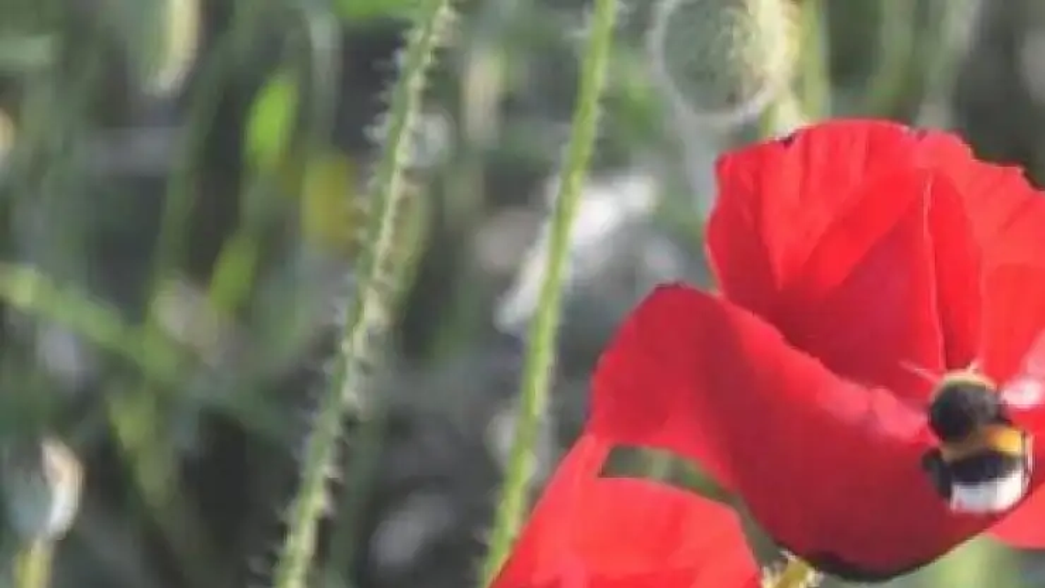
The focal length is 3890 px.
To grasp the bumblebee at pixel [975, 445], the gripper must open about 0.5 inches.
